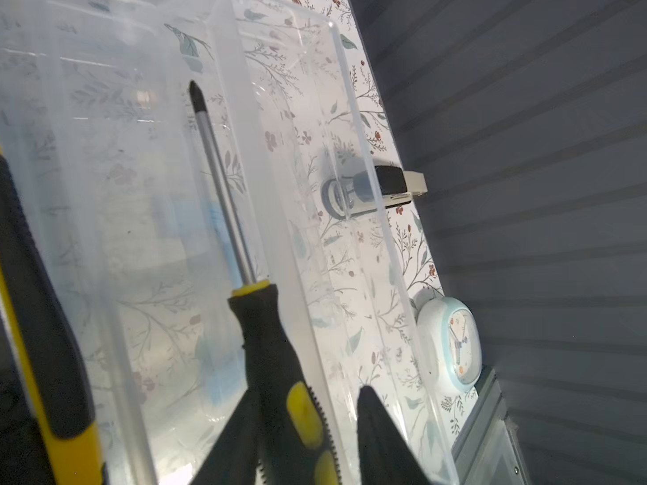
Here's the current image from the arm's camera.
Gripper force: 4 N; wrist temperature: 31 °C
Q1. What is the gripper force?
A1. The gripper force is 4 N.

Q2. Need the farther of the spot at pixel (x=382, y=44) and the spot at pixel (x=44, y=462) from the camera.
A2. The spot at pixel (x=382, y=44)

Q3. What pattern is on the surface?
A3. Leafy branches on white

Q4. Checking: how far is the point @ (x=20, y=300) from my camera right now?
A4. Roughly 9 centimetres

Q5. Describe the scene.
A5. A clear plastic tray sits on a white surface printed with leaves and branches, and a screwdriver with a black and yellow handle lies in it. Another black and yellow handled item is at the left edge. Beyond the tray are a small black and white object and a round white clock, next to a dark grey ridged panel.

Q6. Does the camera see the point @ (x=265, y=336) at a greater distance than the spot at pixel (x=90, y=283)? Reply YES or NO.
A6. NO

Q7. Does the camera see the spot at pixel (x=26, y=40) from a shorter distance than the spot at pixel (x=350, y=404)? Reply YES or NO.
A7. YES

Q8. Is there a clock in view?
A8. Yes, on the right.

